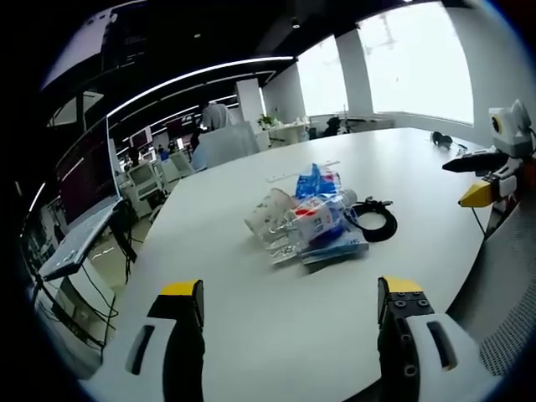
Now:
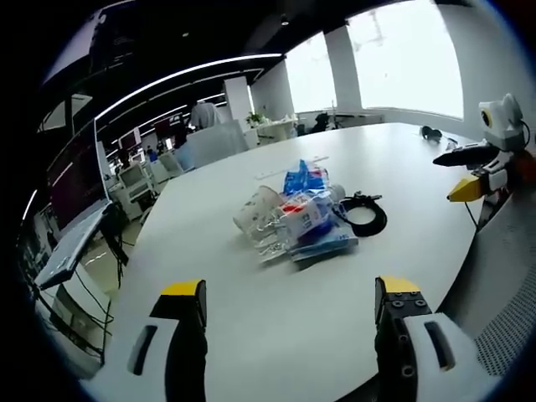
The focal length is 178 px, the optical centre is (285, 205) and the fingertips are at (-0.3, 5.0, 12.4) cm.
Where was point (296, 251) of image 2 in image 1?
[306, 254]
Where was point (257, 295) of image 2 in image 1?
[267, 296]
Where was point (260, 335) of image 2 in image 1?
[267, 336]
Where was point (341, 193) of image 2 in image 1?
[353, 198]
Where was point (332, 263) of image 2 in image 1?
[342, 267]
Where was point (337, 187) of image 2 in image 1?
[349, 191]
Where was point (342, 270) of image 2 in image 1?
[351, 275]
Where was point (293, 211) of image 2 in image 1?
[305, 215]
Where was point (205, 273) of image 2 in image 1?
[215, 273]
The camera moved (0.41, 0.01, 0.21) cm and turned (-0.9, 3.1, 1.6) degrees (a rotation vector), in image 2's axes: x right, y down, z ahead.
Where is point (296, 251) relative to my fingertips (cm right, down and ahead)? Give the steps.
Match in image 1: (306, 254)
Lens distortion: small
With the camera's turn undone = (306, 254) rotated by (0.9, -3.1, -1.6) degrees = (298, 250)
Disparity in x = 298 - 296 = 2 px, too small to triangulate
Estimated depth ~ 24.3 cm
Right of the camera = (x - centre x) * depth / focal length = (296 - 285) * 24.3 / 178 = 1.5 cm
Down from the camera = (y - centre y) * depth / focal length = (251 - 205) * 24.3 / 178 = 6.3 cm
Offset = (right, down, depth) - fingertips = (1.5, 6.3, 24.3) - (-0.3, 5.0, 12.4) = (1.8, 1.3, 11.9) cm
Between the fingers? no
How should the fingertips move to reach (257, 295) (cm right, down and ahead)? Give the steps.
Match in image 1: (267, 296)
Lens distortion: small
With the camera's turn undone = (267, 296) rotated by (0.9, -3.1, -1.6) degrees = (260, 294)
Disparity in x = 260 - 257 = 3 px, too small to triangulate
Estimated depth ~ 21.4 cm
Right of the camera ~ -3.8 cm
Down from the camera ~ 11.9 cm
Offset = (right, down, depth) - fingertips = (-3.8, 11.9, 21.4) - (-0.3, 5.0, 12.4) = (-3.5, 6.9, 9.0) cm
Between the fingers? no
